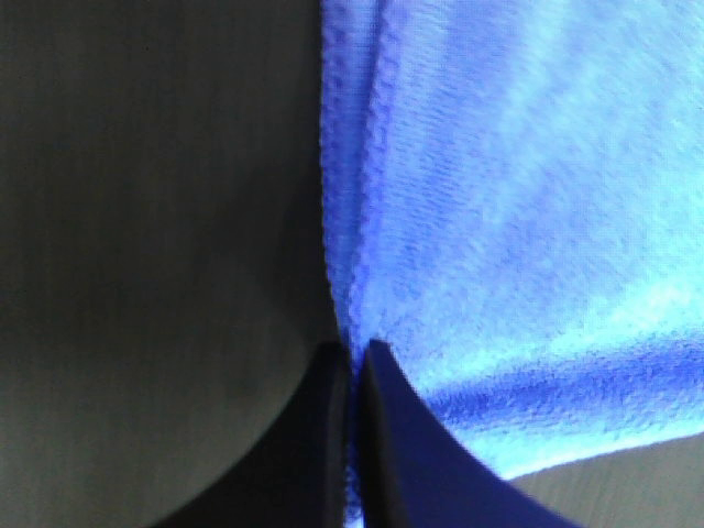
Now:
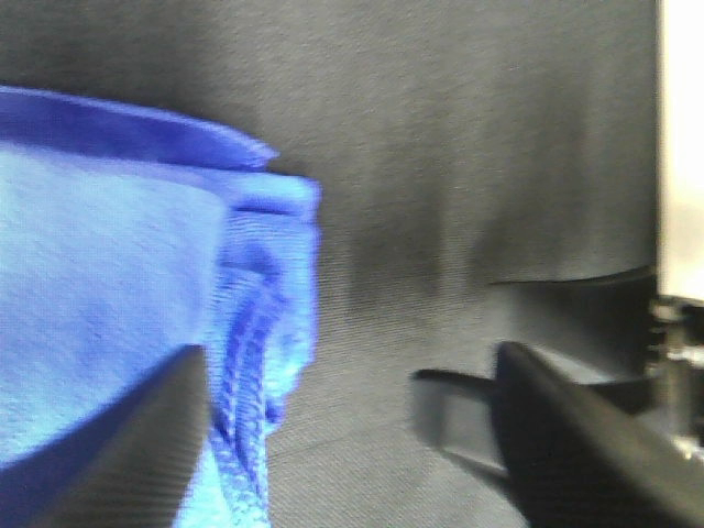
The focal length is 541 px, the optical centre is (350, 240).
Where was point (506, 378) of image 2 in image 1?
on the gripper
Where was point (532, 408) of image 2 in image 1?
on the gripper
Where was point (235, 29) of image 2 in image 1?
out of view
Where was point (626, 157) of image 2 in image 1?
out of view
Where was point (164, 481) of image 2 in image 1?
on the gripper
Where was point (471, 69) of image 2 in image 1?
out of view
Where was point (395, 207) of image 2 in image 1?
out of view
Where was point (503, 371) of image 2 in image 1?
on the gripper
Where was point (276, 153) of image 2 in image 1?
out of view
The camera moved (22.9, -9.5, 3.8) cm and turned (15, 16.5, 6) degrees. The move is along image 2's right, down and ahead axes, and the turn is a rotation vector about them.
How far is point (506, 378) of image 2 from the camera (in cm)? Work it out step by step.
Same point in image 1: it moves with the camera, so can't triangulate
Depth: about 11.1 cm
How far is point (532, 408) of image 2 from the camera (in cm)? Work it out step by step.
Same point in image 1: it moves with the camera, so can't triangulate
Depth: about 9.9 cm
